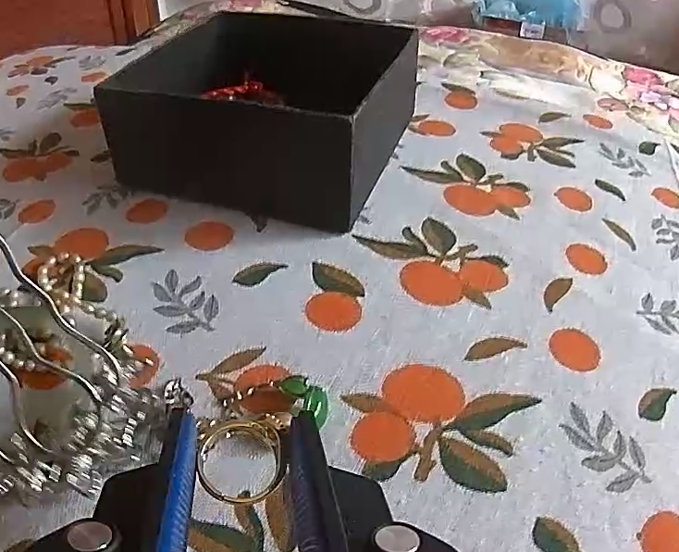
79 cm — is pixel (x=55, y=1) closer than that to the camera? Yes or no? no
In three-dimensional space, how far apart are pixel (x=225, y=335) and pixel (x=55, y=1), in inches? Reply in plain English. As the crow flies, pixel (x=225, y=335) to pixel (x=55, y=1) is 47.7 in.
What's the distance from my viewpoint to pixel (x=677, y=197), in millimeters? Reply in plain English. Looking through the camera, pixel (x=677, y=197) is about 285 mm away.
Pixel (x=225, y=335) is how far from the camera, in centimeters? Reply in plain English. The depth of pixel (x=225, y=335) is 20.3 cm.
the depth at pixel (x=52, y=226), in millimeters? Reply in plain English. The z-distance from the camera to pixel (x=52, y=226) is 251 mm.
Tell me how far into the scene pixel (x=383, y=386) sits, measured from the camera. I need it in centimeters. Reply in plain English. Measured from the camera, pixel (x=383, y=386) is 18.9 cm away.
